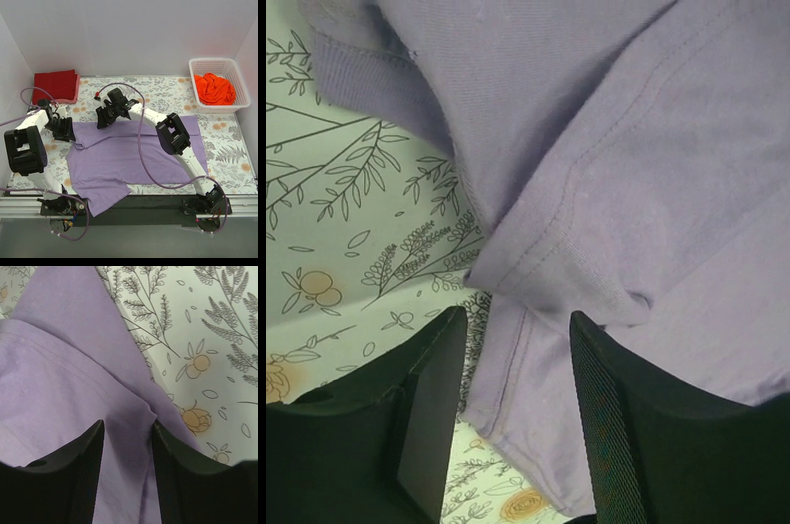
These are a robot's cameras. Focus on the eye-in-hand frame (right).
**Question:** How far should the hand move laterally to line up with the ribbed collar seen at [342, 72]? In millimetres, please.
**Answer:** 47 millimetres to the left

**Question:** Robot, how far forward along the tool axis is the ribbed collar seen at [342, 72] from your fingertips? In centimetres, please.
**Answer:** 3.3 centimetres

